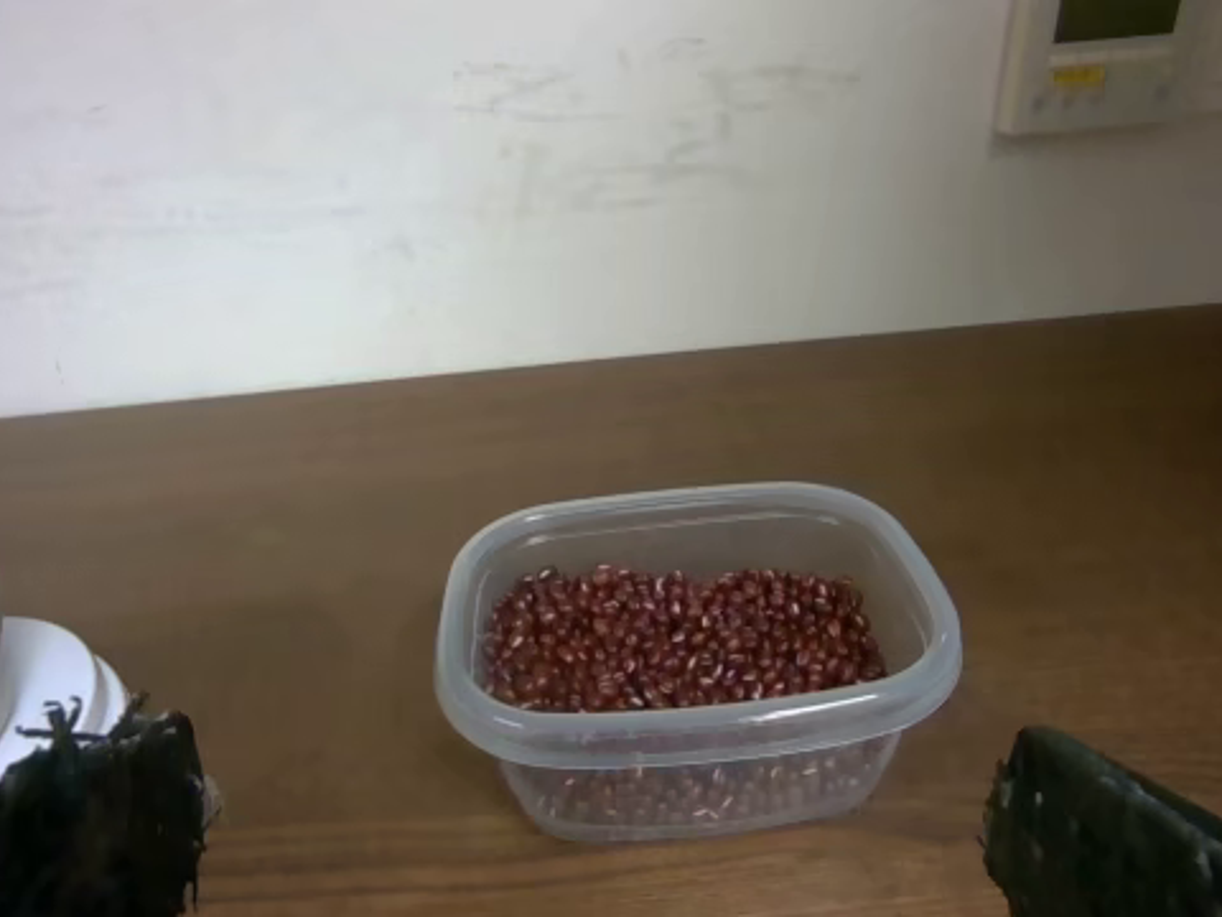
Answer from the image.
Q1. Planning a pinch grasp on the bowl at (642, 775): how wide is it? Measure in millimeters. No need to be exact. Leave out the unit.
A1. 154

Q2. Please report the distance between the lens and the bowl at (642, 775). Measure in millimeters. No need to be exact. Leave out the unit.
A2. 242

